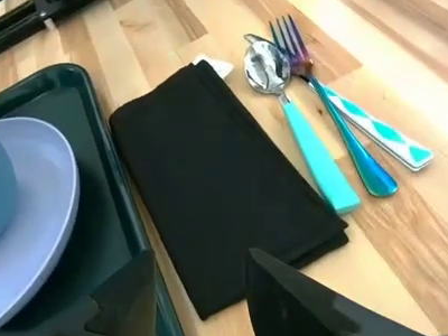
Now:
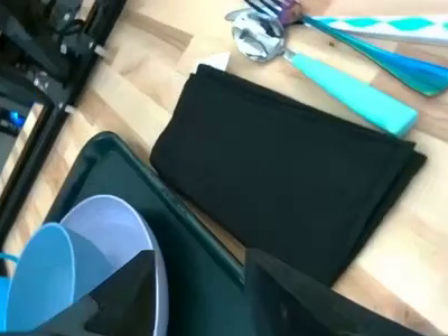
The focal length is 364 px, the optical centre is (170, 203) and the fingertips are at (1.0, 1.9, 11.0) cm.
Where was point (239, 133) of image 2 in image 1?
[208, 140]
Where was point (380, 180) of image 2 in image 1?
[306, 241]
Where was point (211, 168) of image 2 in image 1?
[166, 156]
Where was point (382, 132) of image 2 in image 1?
[327, 203]
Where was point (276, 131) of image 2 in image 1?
[243, 156]
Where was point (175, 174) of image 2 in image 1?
[128, 145]
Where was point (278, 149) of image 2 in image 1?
[237, 173]
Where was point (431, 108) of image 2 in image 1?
[369, 205]
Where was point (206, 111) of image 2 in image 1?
[188, 104]
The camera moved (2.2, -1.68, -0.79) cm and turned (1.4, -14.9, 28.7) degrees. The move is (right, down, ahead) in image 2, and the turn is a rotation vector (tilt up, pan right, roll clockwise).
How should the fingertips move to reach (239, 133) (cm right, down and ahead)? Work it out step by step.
Same point in image 1: (208, 140)
Lens distortion: small
Without the rotation = (208, 140) rotated by (-1.4, 14.9, -28.7) degrees = (269, 111)
Parallax in x = 269 - 239 = 30 px
Pixels from centre = 269 - 170 = 99 px
Depth = (focal length × move right - pixels from centre × move ahead) / parallax = (364 × 2.2 - 99 × (-0.79)) / 30 = (800.8 - (-78.21)) / 30 = 879.01 / 30 = 29.3 cm
Right of the camera = (x - centre x) × depth / focal length = (239 - 170) × 29.3 / 364 = 5.6 cm
Down from the camera = (y - centre y) × depth / focal length = (133 - 203) × 29.3 / 364 = -5.6 cm
Offset = (right, down, depth) - fingertips = (5.6, -5.6, 29.3) - (1.0, 1.9, 11.0) = (4.6, -7.5, 18.3) cm
Between the fingers? no
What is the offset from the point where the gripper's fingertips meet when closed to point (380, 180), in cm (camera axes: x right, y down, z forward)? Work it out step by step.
Same point in image 1: (306, 241)
Lens distortion: small
Without the rotation = (306, 241) rotated by (-1.4, 14.9, -28.7) degrees = (429, 150)
Parallax in x = 429 - 380 = 49 px
Pixels from centre = 429 - 170 = 259 px
Depth = (focal length × move right - pixels from centre × move ahead) / parallax = (364 × 2.2 - 259 × (-0.79)) / 49 = (800.8 - (-204.61)) / 49 = 1005.41 / 49 = 20.5 cm
Right of the camera = (x - centre x) × depth / focal length = (380 - 170) × 20.5 / 364 = 11.8 cm
Down from the camera = (y - centre y) × depth / focal length = (180 - 203) × 20.5 / 364 = -1.3 cm
Offset = (right, down, depth) - fingertips = (11.8, -1.3, 20.5) - (1.0, 1.9, 11.0) = (10.8, -3.2, 9.5) cm
Between the fingers? no
